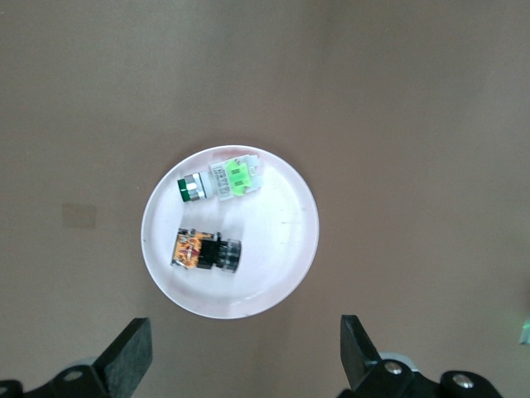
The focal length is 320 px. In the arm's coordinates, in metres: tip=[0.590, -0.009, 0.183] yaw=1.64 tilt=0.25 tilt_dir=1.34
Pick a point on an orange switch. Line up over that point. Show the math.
Orange switch: at (208, 250)
Where the gripper would land: (218, 240)
Error right in the image ≈ -0.011 m
Error up in the image ≈ -0.009 m
Image right, in the arm's axes = (cos(yaw), sin(yaw)) = (cos(1.64), sin(1.64)) = (-0.069, 0.998)
Image up, in the arm's axes = (-sin(yaw), cos(yaw)) = (-0.998, -0.069)
Move = error right × image right + error up × image up = -0.011 × (-0.069, 0.998) + (-0.009) × (-0.998, -0.069) = (0.010, -0.010) m
New position = tip + move = (0.590, -0.009) + (0.010, -0.010) = (0.600, -0.019) m
Distance to move = √(0.010² + (-0.010)²) = 0.014 m
Lined up to begin with (within 0.02 m)? 0.014 < 0.02, so yes
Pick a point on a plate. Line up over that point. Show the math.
Plate: at (281, 224)
Where the gripper would land: (218, 240)
Error right in the image ≈ 0.074 m
Error up in the image ≈ 0.006 m
Image right, in the arm's axes = (cos(yaw), sin(yaw)) = (cos(1.64), sin(1.64)) = (-0.069, 0.998)
Image up, in the arm's axes = (-sin(yaw), cos(yaw)) = (-0.998, -0.069)
Move = error right × image right + error up × image up = 0.074 × (-0.069, 0.998) + 0.006 × (-0.998, -0.069) = (-0.011, 0.073) m
New position = tip + move = (0.590, -0.009) + (-0.011, 0.073) = (0.579, 0.064) m
Distance to move = √((-0.011)² + 0.073²) = 0.074 m
Lined up to begin with (within 0.02 m)? 0.074 ≥ 0.02, so no
